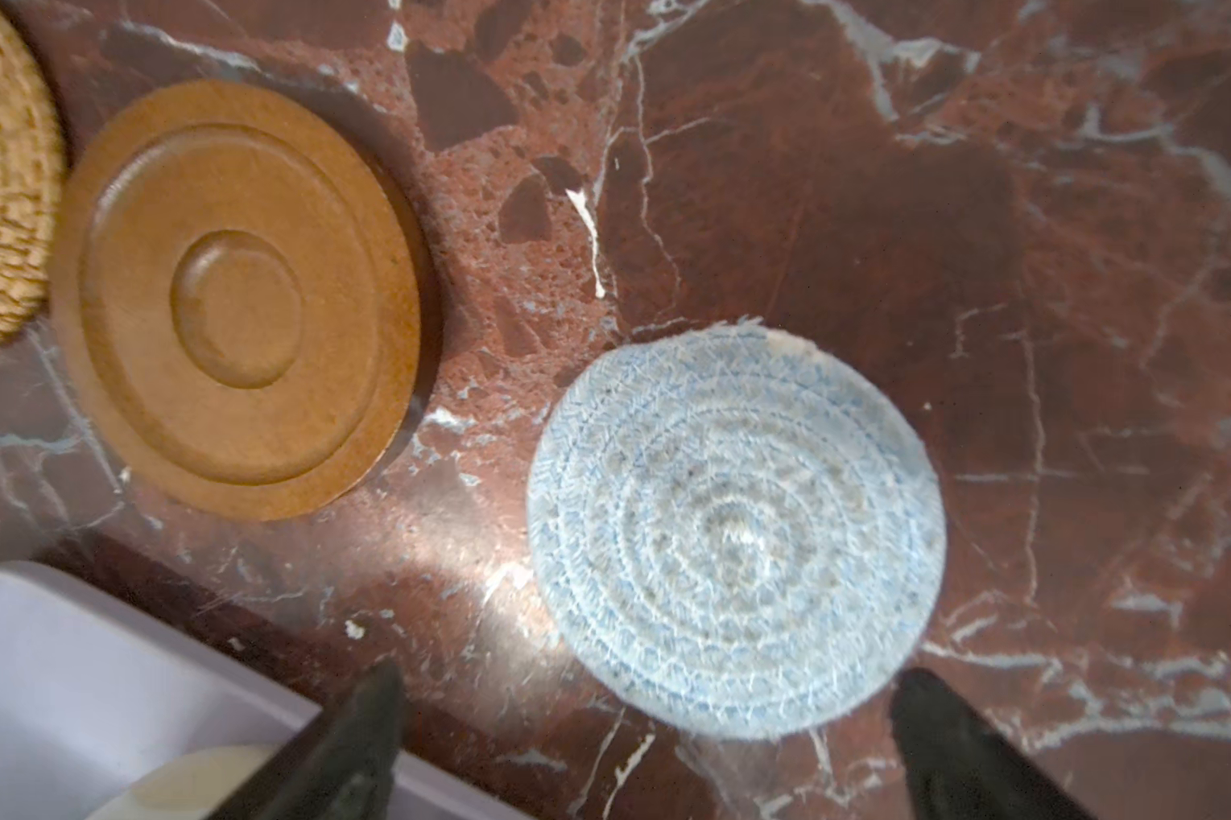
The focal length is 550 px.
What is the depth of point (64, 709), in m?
0.18
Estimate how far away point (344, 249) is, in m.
0.14
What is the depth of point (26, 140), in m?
0.15
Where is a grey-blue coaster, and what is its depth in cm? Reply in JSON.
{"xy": [737, 534], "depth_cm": 14.3}
